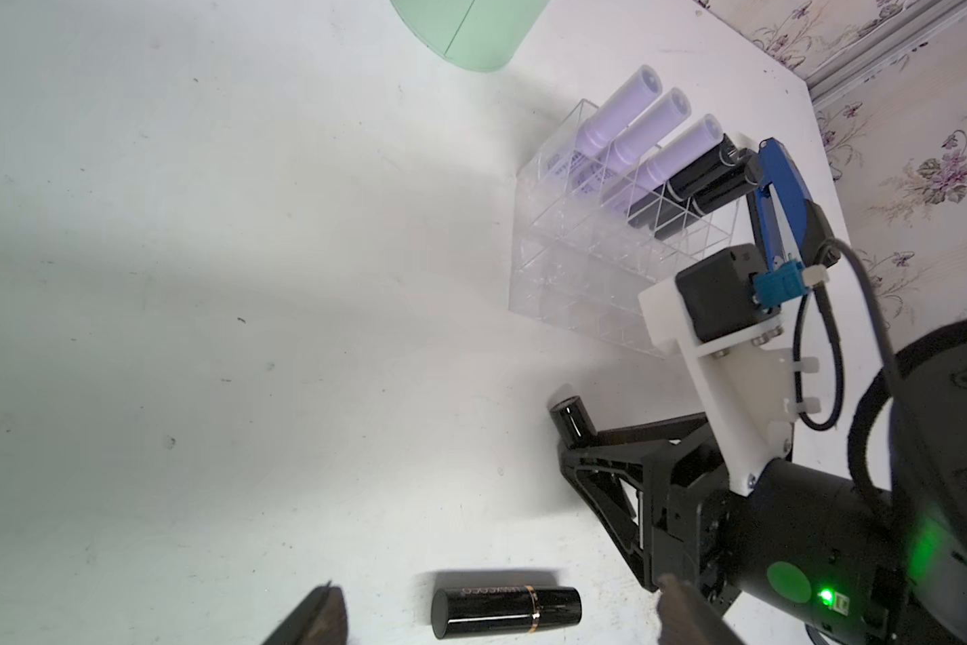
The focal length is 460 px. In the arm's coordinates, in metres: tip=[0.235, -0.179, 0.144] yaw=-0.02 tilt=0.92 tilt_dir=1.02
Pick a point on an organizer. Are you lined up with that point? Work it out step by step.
Organizer: pixel (583, 193)
Going straight down, the gripper lands at: (338, 544)
Offset right in the picture ≈ 0.121 m
Offset up in the picture ≈ 0.189 m
Picture right, in the arm's axes = (cos(yaw), sin(yaw)) = (cos(-0.02), sin(-0.02)) = (1.000, -0.020)
Picture up, in the arm's axes = (-sin(yaw), cos(yaw)) = (0.020, 1.000)
Move = offset right × picture right + offset up × picture up = 0.121 × (1.000, -0.020) + 0.189 × (0.020, 1.000) = (0.125, 0.187) m
Goal = tip + move = (0.235, -0.179) + (0.125, 0.187) = (0.360, 0.008) m
Distance to move = √(0.125² + 0.187²) = 0.225 m
Lined up (within 0.02 m)? 0.225 ≥ 0.02, so no
